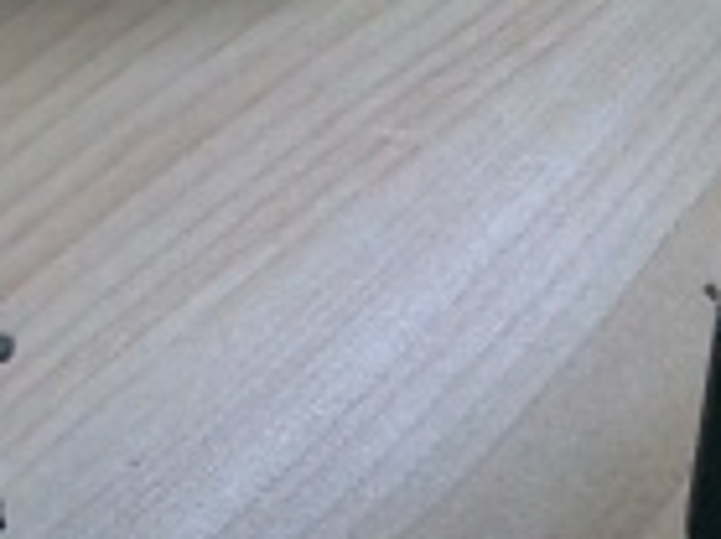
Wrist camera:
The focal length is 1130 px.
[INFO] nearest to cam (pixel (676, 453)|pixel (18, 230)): Pixel (676, 453)
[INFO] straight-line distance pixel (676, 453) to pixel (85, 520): 0.07m
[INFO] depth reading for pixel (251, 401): 0.15m
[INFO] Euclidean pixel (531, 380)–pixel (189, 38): 0.08m
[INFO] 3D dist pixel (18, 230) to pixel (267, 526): 0.06m
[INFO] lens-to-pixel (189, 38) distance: 0.19m
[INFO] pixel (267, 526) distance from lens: 0.14m
